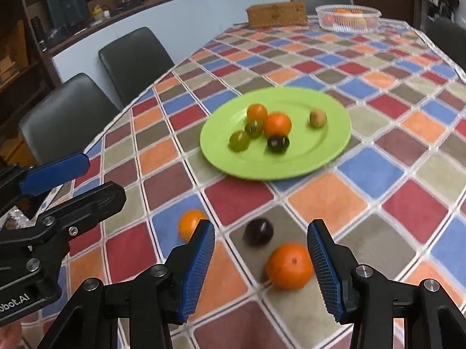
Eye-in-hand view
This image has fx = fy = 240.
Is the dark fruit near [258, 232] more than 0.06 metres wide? No.
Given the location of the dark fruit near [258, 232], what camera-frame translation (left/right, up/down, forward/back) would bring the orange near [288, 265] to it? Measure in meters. 0.024 metres left; 0.016 metres up; 0.040 metres forward.
